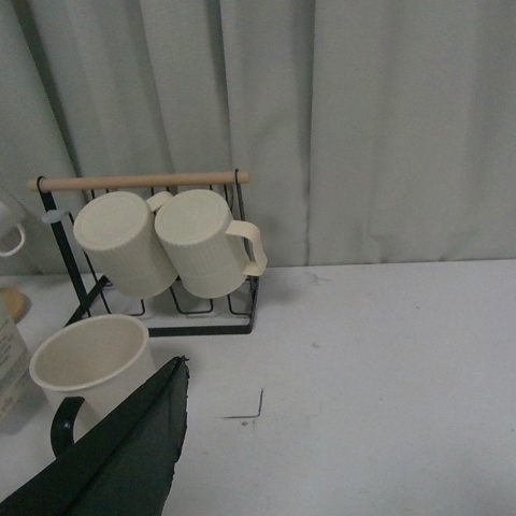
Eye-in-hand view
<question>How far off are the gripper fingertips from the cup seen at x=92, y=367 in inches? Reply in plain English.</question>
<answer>Roughly 14.9 in.</answer>
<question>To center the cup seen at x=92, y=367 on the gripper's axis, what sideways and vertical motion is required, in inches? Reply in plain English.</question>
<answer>Move the gripper 8.5 in left and 8.6 in down.</answer>
